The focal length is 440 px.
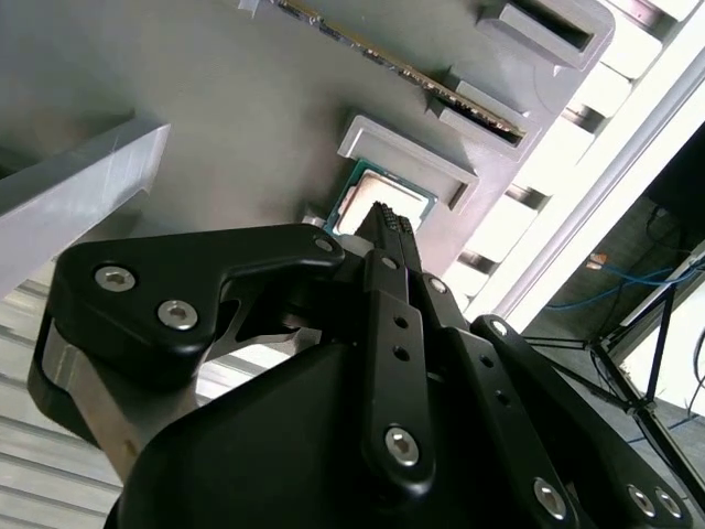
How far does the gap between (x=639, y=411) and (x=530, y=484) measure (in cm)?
113.3

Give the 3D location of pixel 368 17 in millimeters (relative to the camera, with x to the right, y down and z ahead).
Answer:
(6, -91, 161)

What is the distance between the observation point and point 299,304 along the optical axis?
0.111 metres

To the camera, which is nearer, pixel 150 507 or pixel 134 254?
pixel 150 507

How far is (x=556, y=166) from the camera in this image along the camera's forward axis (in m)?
0.195

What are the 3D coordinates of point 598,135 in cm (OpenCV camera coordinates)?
(10.8, -5.5, 18.8)

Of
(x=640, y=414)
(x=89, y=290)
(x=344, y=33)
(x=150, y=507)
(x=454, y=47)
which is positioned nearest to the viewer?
(x=150, y=507)

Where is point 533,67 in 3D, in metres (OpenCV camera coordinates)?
(0.071, -0.075, 0.168)

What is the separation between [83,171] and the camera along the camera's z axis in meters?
0.132

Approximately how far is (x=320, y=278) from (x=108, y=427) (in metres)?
0.056

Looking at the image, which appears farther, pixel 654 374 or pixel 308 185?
pixel 654 374

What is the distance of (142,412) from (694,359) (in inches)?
59.10

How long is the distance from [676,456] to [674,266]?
18.90 inches

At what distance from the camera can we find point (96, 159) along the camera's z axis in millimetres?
139

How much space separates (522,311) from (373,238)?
0.122m

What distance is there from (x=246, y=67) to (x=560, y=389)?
155 millimetres

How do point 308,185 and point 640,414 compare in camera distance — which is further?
point 640,414

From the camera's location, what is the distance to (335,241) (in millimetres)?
120

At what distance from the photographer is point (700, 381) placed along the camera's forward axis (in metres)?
1.222

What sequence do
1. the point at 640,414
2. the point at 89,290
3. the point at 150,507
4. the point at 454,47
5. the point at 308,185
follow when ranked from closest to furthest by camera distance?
the point at 150,507, the point at 89,290, the point at 454,47, the point at 308,185, the point at 640,414

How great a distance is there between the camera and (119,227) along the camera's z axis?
0.207m

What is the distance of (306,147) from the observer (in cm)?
18.6

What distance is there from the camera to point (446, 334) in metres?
0.104
